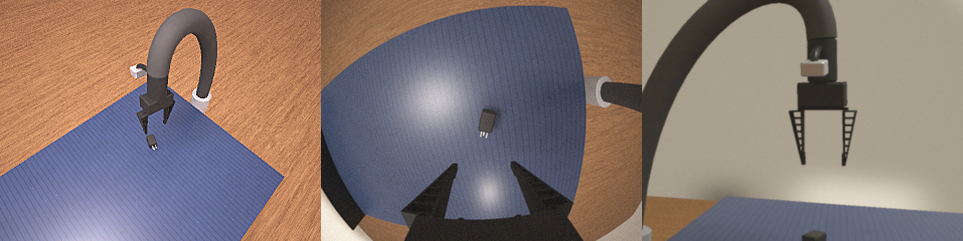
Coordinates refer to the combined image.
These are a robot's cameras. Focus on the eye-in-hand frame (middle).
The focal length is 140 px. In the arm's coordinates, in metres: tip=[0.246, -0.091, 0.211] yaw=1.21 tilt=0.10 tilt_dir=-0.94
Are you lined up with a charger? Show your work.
Charger: at (486, 121)
Where the gripper would land: (485, 131)
Error right in the picture: about 0.004 m
Error up in the picture: about 0.029 m
Picture right, in the arm's axes = (cos(yaw), sin(yaw)) = (cos(1.21), sin(1.21)) = (0.353, 0.936)
Picture up, in the arm's axes = (-sin(yaw), cos(yaw)) = (-0.936, 0.353)
Move = error right * picture right + error up * picture up = 0.004 * (0.353, 0.936) + 0.029 * (-0.936, 0.353) = (-0.026, 0.014) m
Goal = tip + move = (0.246, -0.091) + (-0.026, 0.014) = (0.220, -0.077) m
Distance to move = sqrt((-0.026)^2 + 0.014^2) = 0.030 m
Lined up (within 0.02 m)? 0.030 >= 0.02, so no
